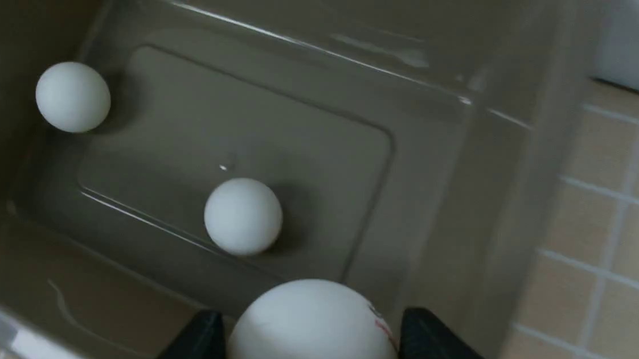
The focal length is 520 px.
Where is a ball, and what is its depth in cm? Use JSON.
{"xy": [71, 90], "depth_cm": 28.7}
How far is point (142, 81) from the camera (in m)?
0.321
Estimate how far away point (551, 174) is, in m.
0.179
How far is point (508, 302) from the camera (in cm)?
17.2
